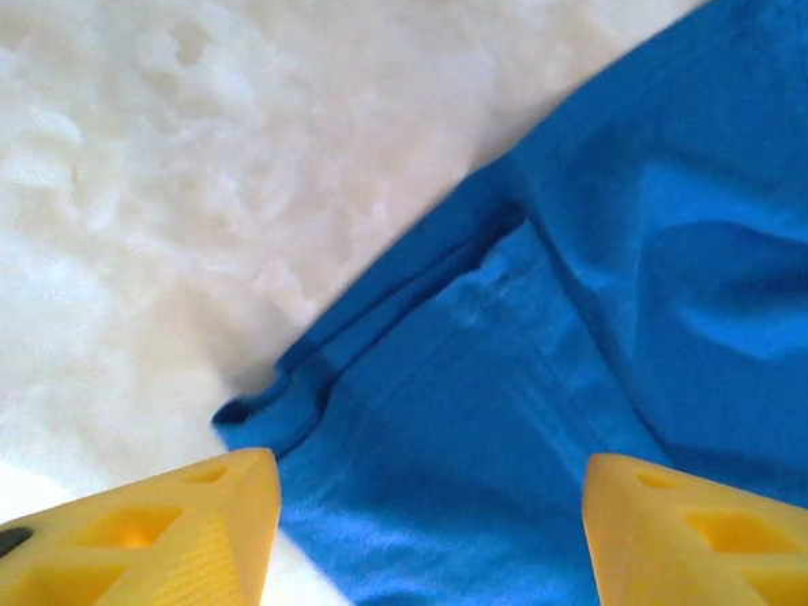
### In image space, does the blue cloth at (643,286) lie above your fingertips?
Yes

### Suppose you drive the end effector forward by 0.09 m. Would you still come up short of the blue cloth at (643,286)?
Yes

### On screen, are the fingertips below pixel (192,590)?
No

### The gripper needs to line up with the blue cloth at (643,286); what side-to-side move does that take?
9 cm right

